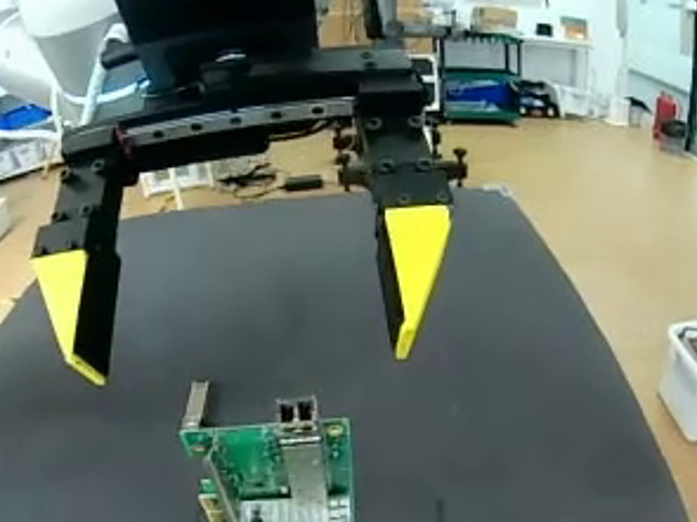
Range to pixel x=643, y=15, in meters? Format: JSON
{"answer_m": 3.448}

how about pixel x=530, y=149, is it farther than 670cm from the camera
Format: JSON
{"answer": false}

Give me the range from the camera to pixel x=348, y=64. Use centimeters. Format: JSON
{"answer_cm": 17.0}

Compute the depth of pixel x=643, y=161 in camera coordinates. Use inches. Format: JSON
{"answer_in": 117.6}

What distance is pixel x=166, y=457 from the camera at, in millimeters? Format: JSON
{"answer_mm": 338}

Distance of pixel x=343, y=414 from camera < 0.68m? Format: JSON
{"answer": true}

